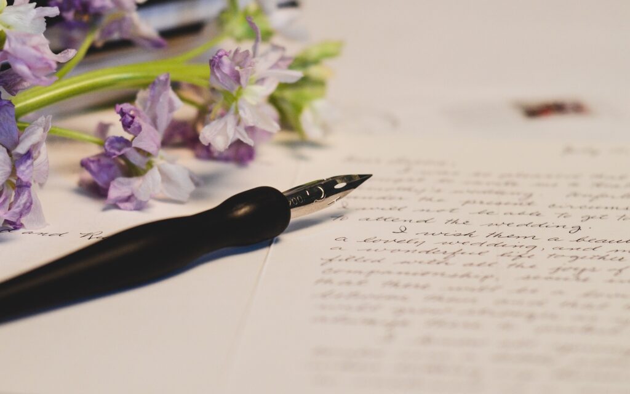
Input: Quick one: depth of the green stem at (107,82) in cm? Tell me briefly.
Output: About 34.4 centimeters from the camera.
Input: For my lab report, what is the width of the flower petal at (159,102) in cm? Tell me briefly.
Output: Best guess: 1.5 centimeters.
Input: Which is the closer of the two, the green leaf at (317,54) or the lavender flower at (141,153)? Tell me briefly.
Output: Should be the lavender flower.
Input: For a two-finger grasp, how wide is the green stem at (107,82) in cm? Tell me briefly.
Output: About 0.6 centimeters across.
